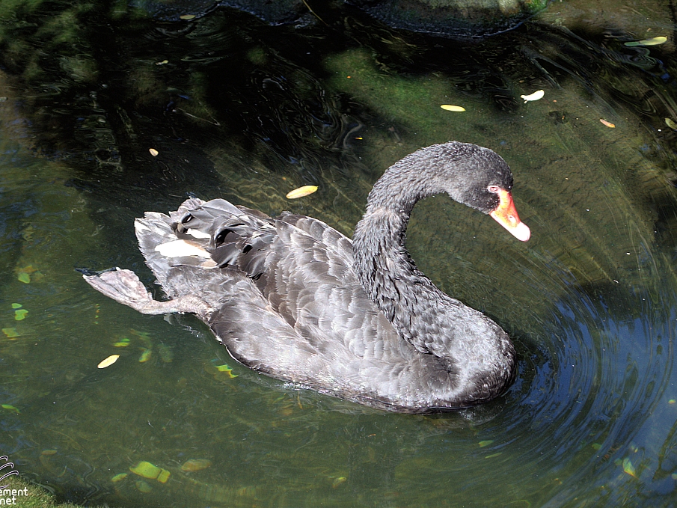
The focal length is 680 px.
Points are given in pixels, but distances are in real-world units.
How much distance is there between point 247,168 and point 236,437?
2644 mm

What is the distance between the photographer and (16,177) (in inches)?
229

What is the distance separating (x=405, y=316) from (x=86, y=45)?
5.33 metres

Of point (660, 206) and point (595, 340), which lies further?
point (660, 206)

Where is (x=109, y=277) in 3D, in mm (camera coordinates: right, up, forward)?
(-1638, -171, 4892)

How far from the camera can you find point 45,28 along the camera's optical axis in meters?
7.77

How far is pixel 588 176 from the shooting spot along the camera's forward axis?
19.3ft

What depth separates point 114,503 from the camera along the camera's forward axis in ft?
12.1

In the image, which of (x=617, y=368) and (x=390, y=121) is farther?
(x=390, y=121)

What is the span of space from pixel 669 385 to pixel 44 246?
4.52 meters

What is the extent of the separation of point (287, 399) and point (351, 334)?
23.4 inches

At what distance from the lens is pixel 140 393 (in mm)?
4321

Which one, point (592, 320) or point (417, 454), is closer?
point (417, 454)

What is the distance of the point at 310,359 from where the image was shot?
14.0 ft

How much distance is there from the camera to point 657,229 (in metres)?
5.35

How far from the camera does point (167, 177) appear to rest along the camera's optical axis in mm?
5885

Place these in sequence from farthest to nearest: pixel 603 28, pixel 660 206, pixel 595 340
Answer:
1. pixel 603 28
2. pixel 660 206
3. pixel 595 340

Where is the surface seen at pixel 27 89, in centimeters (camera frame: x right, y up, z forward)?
(-308, 163, 678)

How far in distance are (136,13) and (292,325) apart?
5.37 meters

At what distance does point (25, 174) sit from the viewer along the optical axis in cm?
584

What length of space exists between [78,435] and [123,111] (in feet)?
11.6

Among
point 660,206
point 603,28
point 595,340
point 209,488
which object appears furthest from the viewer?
point 603,28

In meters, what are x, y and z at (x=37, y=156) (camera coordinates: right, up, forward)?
(-2.64, 0.85, 6.00)
